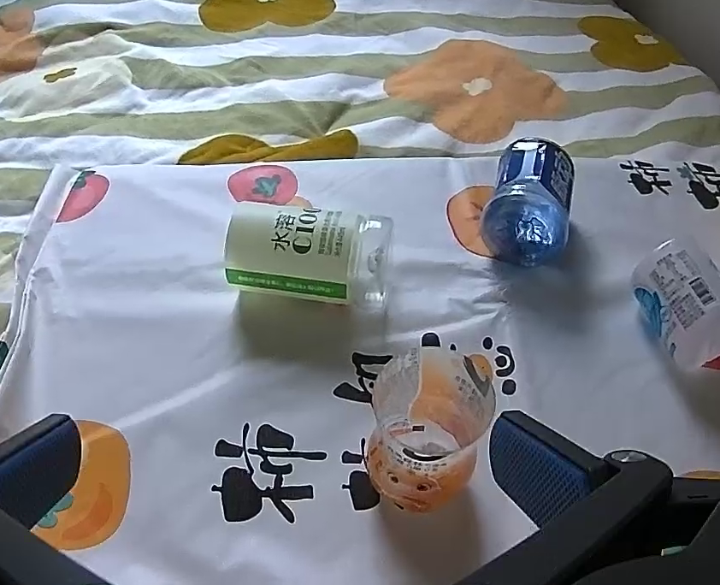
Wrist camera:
range to the persimmon-print cloth at x=162, y=366 - 409mm
the pale green cup at x=309, y=254 camera range - 406mm
the spot at pixel x=409, y=567 distance to camera - 326mm
Euclidean distance the blue cup at x=528, y=200 to the white cup at x=687, y=304 - 134mm
the white cup at x=687, y=304 camera distance - 385mm
farther one between the flowered quilt at x=212, y=66 and the blue cup at x=528, y=200 - the flowered quilt
